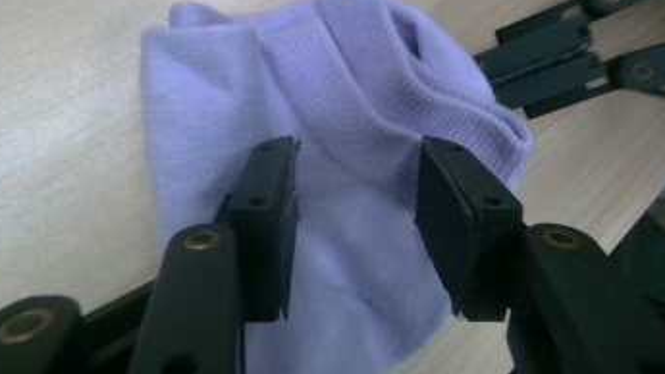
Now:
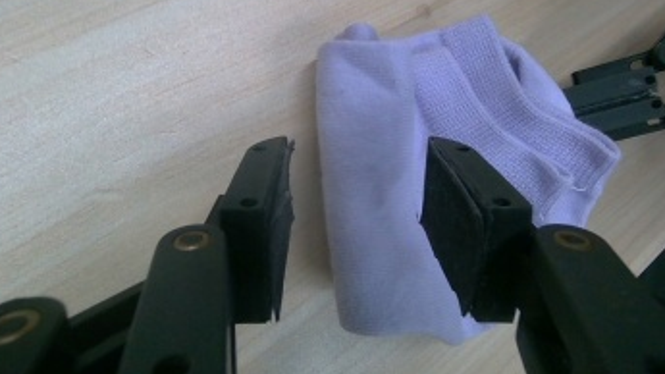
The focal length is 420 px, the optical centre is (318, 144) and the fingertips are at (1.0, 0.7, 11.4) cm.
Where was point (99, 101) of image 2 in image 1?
out of view
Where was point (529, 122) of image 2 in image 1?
[422, 108]
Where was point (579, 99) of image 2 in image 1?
[502, 64]
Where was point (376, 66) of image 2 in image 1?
[203, 60]
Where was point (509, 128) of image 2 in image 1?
[400, 117]
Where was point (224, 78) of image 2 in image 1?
[31, 88]
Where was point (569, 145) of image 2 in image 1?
[475, 132]
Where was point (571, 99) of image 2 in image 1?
[488, 68]
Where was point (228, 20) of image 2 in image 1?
[29, 12]
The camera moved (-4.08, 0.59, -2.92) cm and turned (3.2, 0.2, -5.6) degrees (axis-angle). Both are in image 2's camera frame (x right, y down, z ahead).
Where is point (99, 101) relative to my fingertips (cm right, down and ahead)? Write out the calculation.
Match in image 1: out of view, so can't triangulate
Estimated depth: about 12.2 cm
Right of the camera = (x - centre x) * depth / focal length = (99 - 318) * 12.2 / 420 = -6.4 cm
Down from the camera = (y - centre y) * depth / focal length = (101 - 144) * 12.2 / 420 = -1.2 cm
Offset = (right, down, depth) - fingertips = (-6.4, -1.2, 12.2) - (1.0, 0.7, 11.4) = (-7.4, -1.9, 0.8) cm
Would closing now pinch that exact spot? no
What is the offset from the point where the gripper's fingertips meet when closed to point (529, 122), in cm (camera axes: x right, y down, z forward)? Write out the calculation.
Match in image 1: (422, 108)
Lens distortion: small
Corrected for the turn = (422, 108) rotated by (-3.2, -0.2, 5.6) degrees = (422, 142)
Shift in x = 422 - 529 = -107 px
Pixels from centre = 422 - 318 = 104 px
Depth = (focal length * move right - pixels from centre * move ahead) / shift = (420 * (-4.08) - 104 * (-2.92)) / (-107) = (-1713.6 - (-303.68)) / (-107) = -1409.92 / (-107) = 13.2 cm
Right of the camera = (x - centre x) * depth / focal length = (529 - 318) * 13.2 / 420 = 6.6 cm
Down from the camera = (y - centre y) * depth / focal length = (122 - 144) * 13.2 / 420 = -0.7 cm
Offset = (right, down, depth) - fingertips = (6.6, -0.7, 13.2) - (1.0, 0.7, 11.4) = (5.6, -1.4, 1.8) cm
Would closing now pinch that exact spot? no
